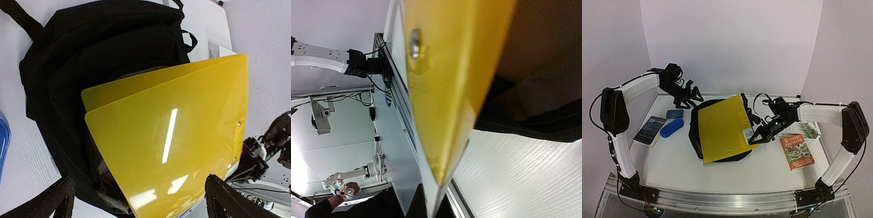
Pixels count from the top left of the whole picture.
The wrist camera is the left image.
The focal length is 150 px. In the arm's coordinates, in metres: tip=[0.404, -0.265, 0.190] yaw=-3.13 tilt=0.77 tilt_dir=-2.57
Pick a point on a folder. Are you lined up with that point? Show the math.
Folder: at (173, 145)
Spot straight below the gripper: (98, 154)
Offset right in the picture ≈ 0.081 m
Offset up in the picture ≈ 0.000 m
Picture right, in the arm's axes = (cos(yaw), sin(yaw)) = (cos(-3.13), sin(-3.13)) = (-1.000, -0.012)
Picture up, in the arm's axes = (-sin(yaw), cos(yaw)) = (0.012, -1.000)
Move = offset right × picture right + offset up × picture up = 0.081 × (-1.000, -0.012) + 0.000 × (0.012, -1.000) = (-0.081, -0.001) m
Goal = tip + move = (0.404, -0.265) + (-0.081, -0.001) = (0.323, -0.266) m
Distance to move = √((-0.081)² + (-0.001)²) = 0.081 m
Lined up (within 0.02 m)? 0.081 ≥ 0.02, so no
